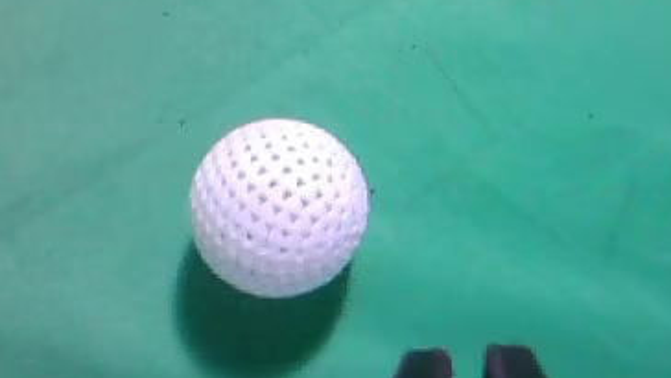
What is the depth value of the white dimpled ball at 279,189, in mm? approximately 191 millimeters
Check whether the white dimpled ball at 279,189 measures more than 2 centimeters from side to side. yes
